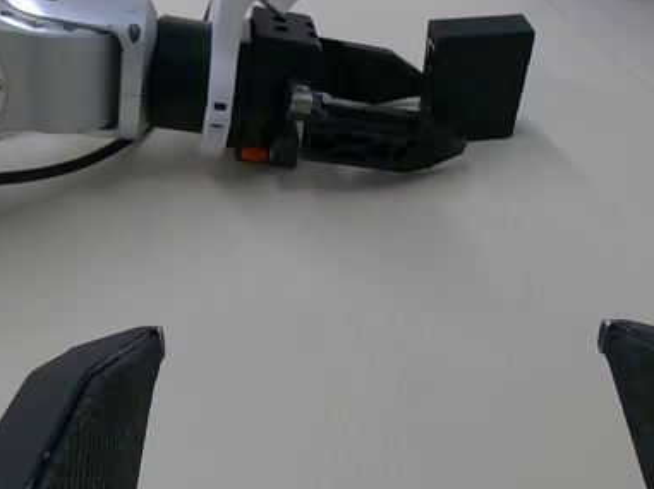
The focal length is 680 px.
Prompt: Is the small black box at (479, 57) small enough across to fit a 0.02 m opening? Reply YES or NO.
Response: NO

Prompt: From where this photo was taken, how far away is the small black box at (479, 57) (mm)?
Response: 296

